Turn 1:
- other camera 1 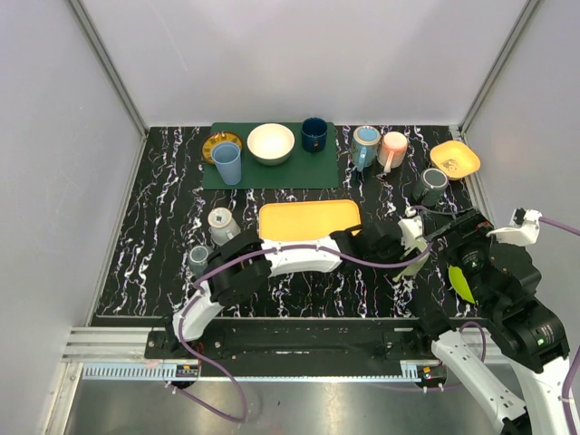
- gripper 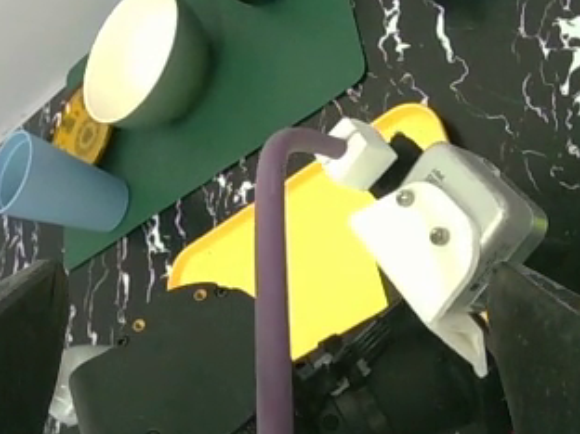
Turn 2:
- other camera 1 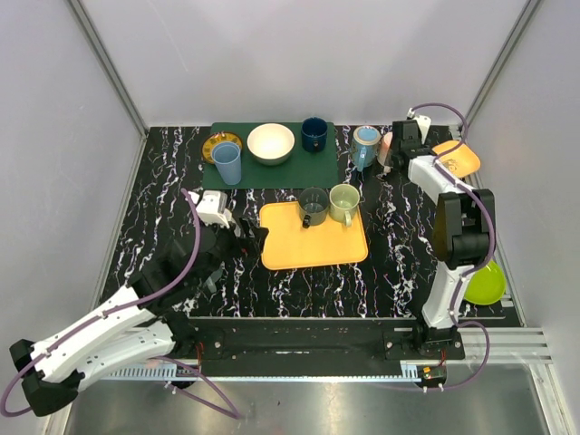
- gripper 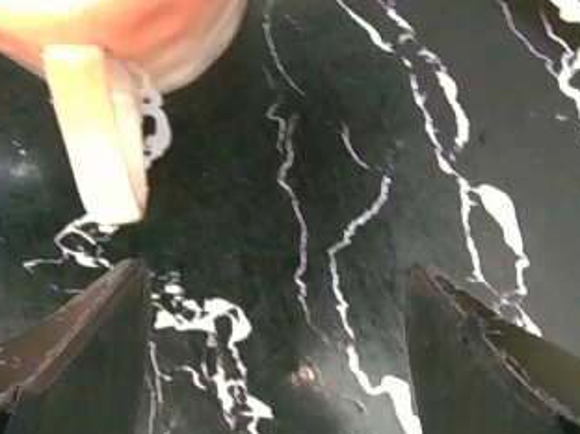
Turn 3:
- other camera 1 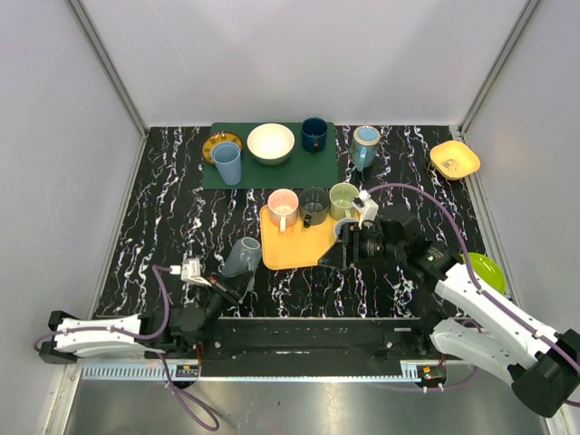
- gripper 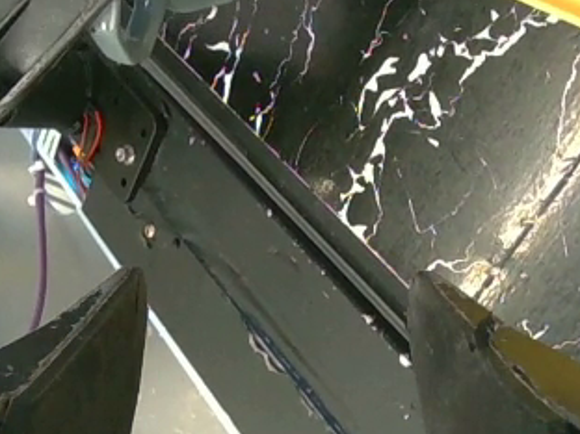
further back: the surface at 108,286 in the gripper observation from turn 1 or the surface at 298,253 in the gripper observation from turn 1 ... The surface at 108,286 in the gripper observation from turn 1.
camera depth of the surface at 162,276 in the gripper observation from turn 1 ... 71.6 cm.
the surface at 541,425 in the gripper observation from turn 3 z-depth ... 7.2 cm.
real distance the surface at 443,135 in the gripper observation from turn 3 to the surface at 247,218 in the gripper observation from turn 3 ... 13.5 cm.
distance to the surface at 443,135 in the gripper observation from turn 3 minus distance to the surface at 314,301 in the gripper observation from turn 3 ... -5.7 cm.
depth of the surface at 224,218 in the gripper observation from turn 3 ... 43.4 cm.
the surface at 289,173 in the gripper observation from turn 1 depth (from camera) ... 63.0 cm.
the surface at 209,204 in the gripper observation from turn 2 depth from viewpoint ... 24.5 cm.
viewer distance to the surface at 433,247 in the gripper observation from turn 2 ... 25.0 cm.
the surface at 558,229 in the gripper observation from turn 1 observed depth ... 45.6 cm.
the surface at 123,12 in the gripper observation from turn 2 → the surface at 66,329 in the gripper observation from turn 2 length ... 8.2 cm.
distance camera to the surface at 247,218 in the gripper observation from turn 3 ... 42.0 cm.
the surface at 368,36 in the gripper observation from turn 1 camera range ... 61.4 cm.
